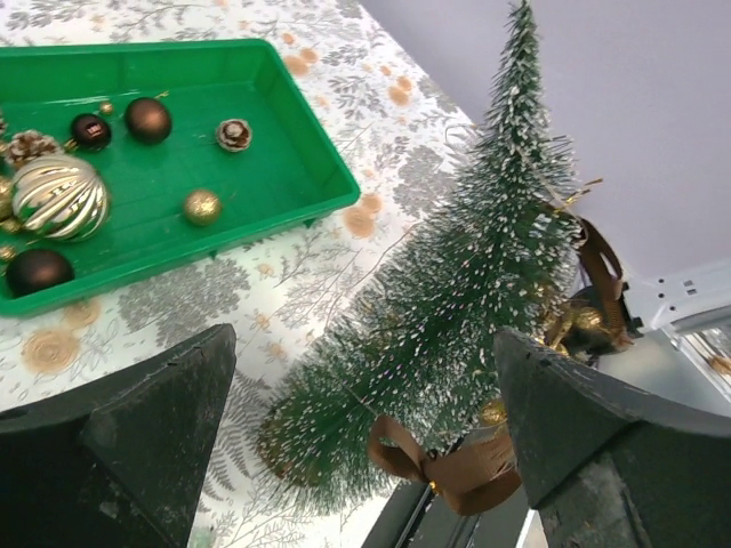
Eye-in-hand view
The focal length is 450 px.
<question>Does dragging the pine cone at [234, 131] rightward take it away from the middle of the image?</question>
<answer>no</answer>
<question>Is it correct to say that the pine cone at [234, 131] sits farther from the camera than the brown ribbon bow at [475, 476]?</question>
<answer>yes</answer>
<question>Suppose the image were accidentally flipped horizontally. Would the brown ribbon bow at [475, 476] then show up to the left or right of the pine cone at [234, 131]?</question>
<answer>left</answer>
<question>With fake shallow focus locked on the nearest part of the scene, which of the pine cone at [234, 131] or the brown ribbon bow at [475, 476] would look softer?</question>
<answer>the pine cone</answer>
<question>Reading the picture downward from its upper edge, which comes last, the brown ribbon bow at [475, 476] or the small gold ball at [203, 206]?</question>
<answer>the brown ribbon bow</answer>
